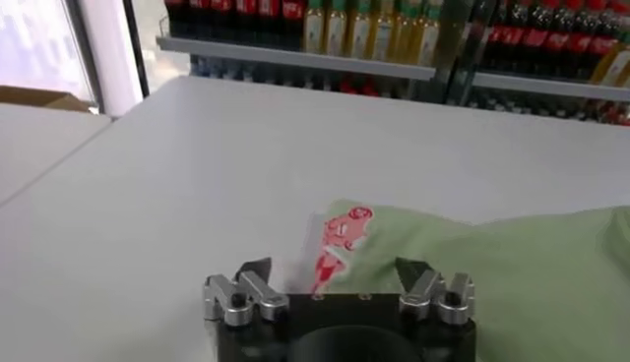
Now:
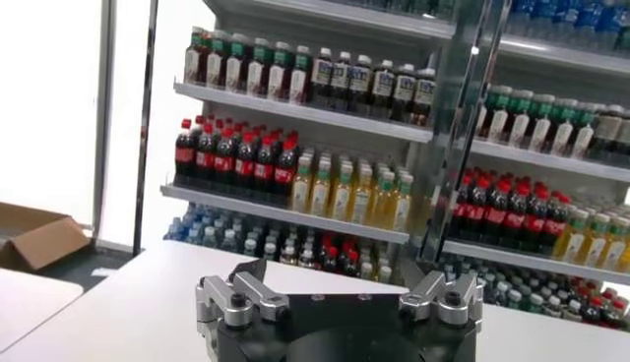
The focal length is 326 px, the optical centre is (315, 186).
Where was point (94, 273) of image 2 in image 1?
hidden
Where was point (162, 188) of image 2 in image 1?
[159, 40]
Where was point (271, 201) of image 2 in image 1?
[281, 43]
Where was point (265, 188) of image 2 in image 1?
[273, 28]
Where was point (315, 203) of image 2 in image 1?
[331, 41]
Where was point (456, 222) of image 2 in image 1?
[489, 50]
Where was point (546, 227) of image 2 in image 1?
[592, 46]
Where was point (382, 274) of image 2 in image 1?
hidden
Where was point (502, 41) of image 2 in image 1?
out of view
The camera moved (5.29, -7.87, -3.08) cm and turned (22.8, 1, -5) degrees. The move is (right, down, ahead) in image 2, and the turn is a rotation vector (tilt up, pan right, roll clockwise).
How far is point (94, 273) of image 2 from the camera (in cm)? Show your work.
In image 1: hidden, so can't triangulate
Depth ≈ 176.9 cm
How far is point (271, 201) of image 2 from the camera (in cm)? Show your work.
In image 1: (281, 43)
Lens distortion: small
With the camera's turn undone = (281, 43) rotated by (-22.8, -1, 5) degrees = (284, 178)
Parallax in y = 178 - 201 = -23 px
Pixels from centre = 178 - 186 = -8 px
Depth = (focal length · move down - pixels from centre · move ahead) / parallax = (326 · (-7.87) - (-8) · (-3.08)) / (-23) = (-2565.62 - 24.64) / (-23) = -2590.26 / (-23) = 112.6 cm
